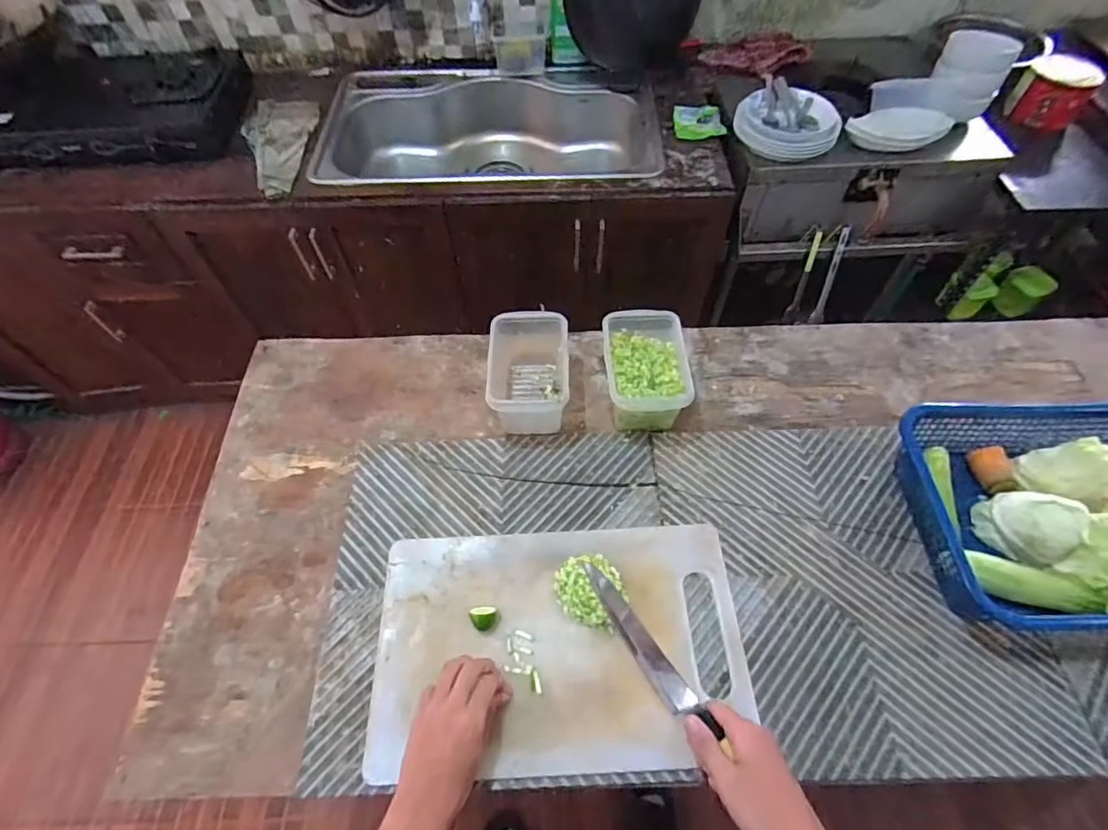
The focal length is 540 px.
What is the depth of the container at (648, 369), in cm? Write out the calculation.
Edges: (648, 309), (648, 430)
Actual size ≈ 16.6 cm
Apparent size = 430 - 309 = 121 px
Depth = focal length × actual size / apparent size = 540 × 16.6 / 121 = 74.1 cm
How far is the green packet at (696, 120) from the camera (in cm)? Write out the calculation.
Edges: (673, 128), (726, 128)
Actual size ≈ 12.9 cm
Apparent size = 726 - 673 = 53 px
Depth = focal length × actual size / apparent size = 540 × 12.9 / 53 = 131.4 cm
